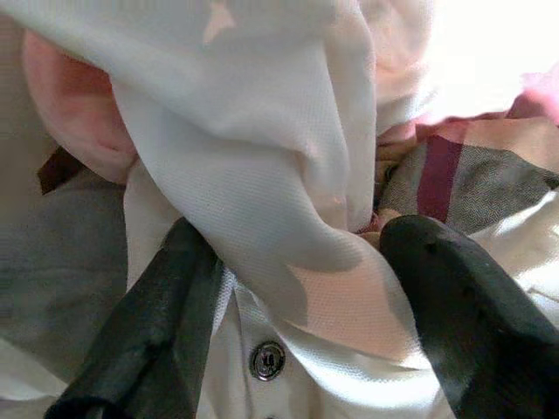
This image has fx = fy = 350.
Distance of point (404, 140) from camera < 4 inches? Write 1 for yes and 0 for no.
0
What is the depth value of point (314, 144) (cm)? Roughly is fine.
Around 7 centimetres.
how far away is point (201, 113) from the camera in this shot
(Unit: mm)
Somewhere near 67 millimetres.
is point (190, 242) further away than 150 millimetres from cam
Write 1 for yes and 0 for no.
0
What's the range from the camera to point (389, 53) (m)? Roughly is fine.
Close to 0.12 metres.
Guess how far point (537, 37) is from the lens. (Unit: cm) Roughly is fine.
Depth: 13 centimetres.
